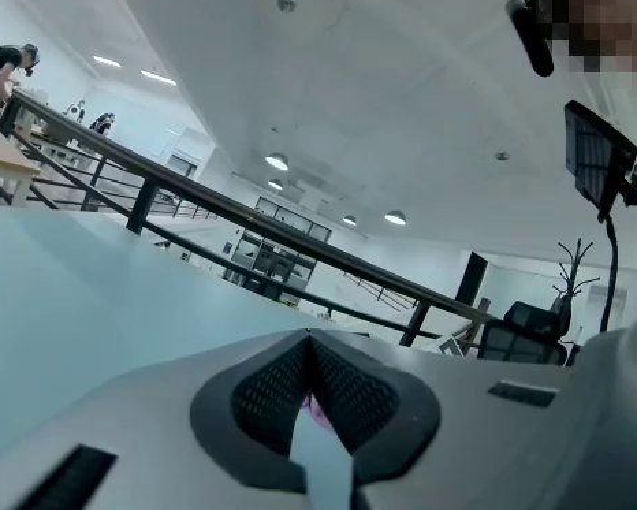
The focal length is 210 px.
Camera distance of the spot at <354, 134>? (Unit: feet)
Approx. 12.8 ft.

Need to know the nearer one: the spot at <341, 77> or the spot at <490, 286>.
The spot at <341, 77>.

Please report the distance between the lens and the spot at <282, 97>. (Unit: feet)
Approx. 11.3 ft.

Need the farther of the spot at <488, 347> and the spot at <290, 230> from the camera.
The spot at <488, 347>.

